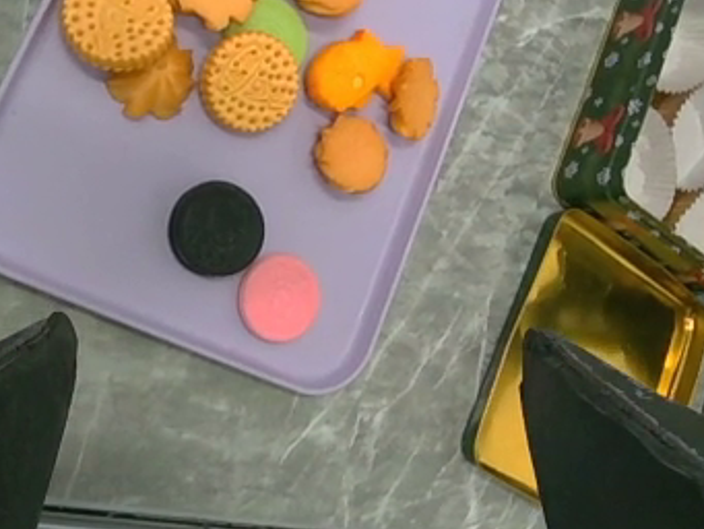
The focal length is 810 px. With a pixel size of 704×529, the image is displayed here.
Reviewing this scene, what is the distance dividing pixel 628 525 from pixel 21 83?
0.323 metres

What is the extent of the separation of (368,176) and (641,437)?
1.096 feet

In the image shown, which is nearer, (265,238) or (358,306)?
(265,238)

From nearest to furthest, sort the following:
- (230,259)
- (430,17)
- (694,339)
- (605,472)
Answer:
1. (605,472)
2. (230,259)
3. (430,17)
4. (694,339)

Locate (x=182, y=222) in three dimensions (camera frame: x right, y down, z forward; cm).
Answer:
(-7.9, -2.0, 37.5)

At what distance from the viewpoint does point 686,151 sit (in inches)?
21.61

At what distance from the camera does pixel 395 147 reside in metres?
0.448

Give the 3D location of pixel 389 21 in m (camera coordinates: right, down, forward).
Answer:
(0.020, -0.134, 0.443)

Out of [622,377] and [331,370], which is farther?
[331,370]

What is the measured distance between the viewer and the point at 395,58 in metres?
0.433

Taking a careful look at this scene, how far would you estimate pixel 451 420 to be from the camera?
0.483m

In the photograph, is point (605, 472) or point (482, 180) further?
point (482, 180)

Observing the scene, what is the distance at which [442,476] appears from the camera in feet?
1.579

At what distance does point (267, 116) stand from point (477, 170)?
0.151 m

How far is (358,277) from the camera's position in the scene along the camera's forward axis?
0.440 m

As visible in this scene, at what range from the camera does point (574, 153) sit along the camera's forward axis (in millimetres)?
511

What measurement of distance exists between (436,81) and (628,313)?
222mm

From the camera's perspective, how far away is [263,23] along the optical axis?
392 millimetres

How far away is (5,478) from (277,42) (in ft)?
0.987

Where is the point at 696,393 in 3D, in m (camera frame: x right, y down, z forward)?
(0.254, 0.095, 0.603)

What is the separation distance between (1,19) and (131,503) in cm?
22.8

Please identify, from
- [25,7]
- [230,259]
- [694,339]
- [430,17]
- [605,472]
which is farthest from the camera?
[694,339]

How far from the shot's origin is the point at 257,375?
0.410m
